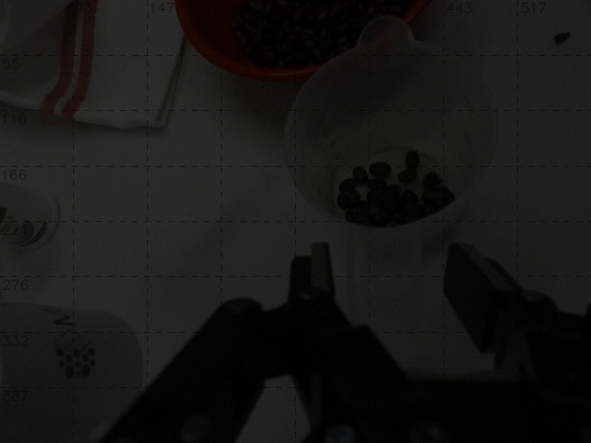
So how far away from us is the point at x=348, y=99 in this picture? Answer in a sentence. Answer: The estimated depth of the point at x=348, y=99 from the camera is 21.8 cm.
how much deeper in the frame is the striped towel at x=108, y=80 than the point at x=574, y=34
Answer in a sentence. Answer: The extra depth of the striped towel at x=108, y=80 over the point at x=574, y=34 is 8.1 cm.
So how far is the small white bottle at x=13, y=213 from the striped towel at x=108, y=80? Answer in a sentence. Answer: The direct distance between the small white bottle at x=13, y=213 and the striped towel at x=108, y=80 works out to 11.4 cm.
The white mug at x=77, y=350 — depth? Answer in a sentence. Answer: Looking through the camera, the white mug at x=77, y=350 is about 22.9 cm away.
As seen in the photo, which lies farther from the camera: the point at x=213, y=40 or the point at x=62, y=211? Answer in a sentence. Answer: Between the point at x=213, y=40 and the point at x=62, y=211, the object deeper in the scene is the point at x=62, y=211.
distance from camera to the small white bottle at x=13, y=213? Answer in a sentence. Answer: From the lens, the small white bottle at x=13, y=213 is about 29.7 cm away.
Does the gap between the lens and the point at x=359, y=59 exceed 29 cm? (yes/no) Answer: no
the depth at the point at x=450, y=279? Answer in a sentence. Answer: The point at x=450, y=279 has a depth from the camera of 16.2 cm.
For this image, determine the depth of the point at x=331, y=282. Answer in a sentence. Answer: The point at x=331, y=282 sits 13.8 cm from the camera.
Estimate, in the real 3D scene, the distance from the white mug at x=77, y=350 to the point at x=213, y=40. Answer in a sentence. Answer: The white mug at x=77, y=350 and the point at x=213, y=40 are 19.6 cm apart.
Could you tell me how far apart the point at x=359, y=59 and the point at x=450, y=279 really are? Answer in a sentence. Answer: Measured in 3D, the distance from the point at x=359, y=59 to the point at x=450, y=279 is 10.2 cm.
